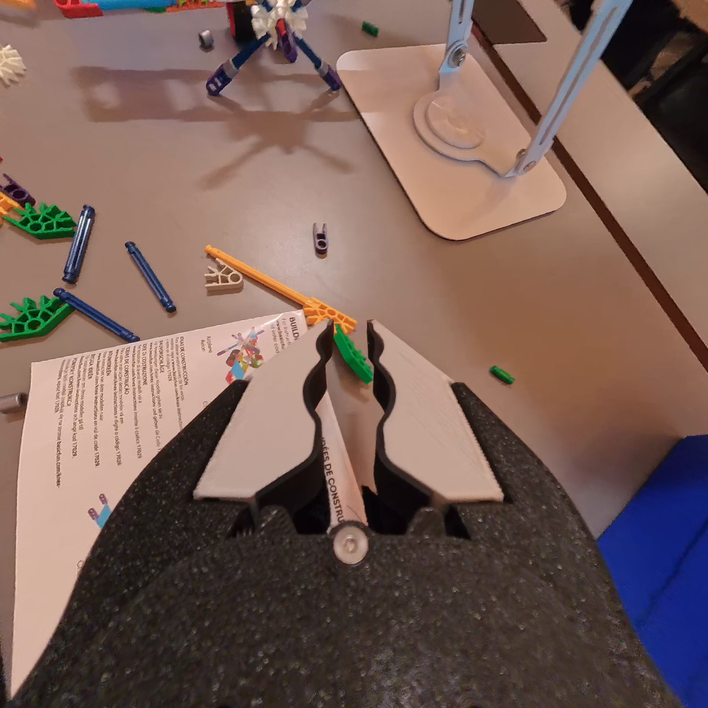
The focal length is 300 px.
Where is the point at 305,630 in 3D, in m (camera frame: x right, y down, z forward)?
(-0.007, 0.039, 0.042)

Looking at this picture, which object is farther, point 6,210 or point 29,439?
point 6,210

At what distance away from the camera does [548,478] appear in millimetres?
67

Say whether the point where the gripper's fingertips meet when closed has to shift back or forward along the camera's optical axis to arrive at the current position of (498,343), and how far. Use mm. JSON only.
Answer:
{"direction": "forward", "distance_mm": 78}

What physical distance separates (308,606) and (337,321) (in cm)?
16.8

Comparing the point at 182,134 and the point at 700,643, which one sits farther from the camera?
the point at 182,134

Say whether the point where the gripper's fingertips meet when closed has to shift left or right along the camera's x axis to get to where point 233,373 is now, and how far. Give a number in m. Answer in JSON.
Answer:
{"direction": "left", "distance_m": 0.071}

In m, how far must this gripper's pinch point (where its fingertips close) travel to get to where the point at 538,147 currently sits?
0.234

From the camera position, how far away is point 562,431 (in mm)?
218

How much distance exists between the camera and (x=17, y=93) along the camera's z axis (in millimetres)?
214

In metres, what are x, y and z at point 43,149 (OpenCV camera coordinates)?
(-0.215, -0.141, 0.205)

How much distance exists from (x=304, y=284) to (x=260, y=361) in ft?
0.224

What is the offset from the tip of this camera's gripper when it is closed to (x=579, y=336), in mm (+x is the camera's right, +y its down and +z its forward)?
(188, 0, 95)

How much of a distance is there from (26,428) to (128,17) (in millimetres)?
345

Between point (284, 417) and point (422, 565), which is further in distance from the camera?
point (284, 417)

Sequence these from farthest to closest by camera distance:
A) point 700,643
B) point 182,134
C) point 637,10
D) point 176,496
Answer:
point 637,10 > point 182,134 > point 700,643 > point 176,496

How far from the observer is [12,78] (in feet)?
0.703

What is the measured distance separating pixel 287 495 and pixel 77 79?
0.350m

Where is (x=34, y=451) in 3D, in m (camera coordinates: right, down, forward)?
(-0.151, 0.046, 0.141)

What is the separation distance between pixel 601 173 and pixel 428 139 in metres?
0.202

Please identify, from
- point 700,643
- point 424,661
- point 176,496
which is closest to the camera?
point 424,661

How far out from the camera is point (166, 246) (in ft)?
0.664

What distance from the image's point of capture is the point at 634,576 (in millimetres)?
160

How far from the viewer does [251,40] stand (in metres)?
0.268

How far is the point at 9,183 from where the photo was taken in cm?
19.0

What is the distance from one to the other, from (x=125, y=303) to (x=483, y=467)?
0.218 metres

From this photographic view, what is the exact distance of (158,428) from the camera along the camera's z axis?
15.5 cm
